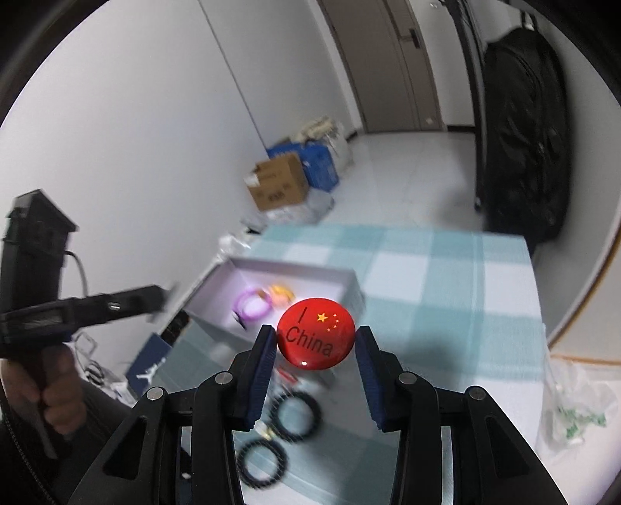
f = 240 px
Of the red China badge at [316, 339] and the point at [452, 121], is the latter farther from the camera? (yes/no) yes
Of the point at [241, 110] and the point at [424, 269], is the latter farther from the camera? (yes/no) no
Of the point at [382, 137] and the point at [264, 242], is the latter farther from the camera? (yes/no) no
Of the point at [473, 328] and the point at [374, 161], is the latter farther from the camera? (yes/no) yes
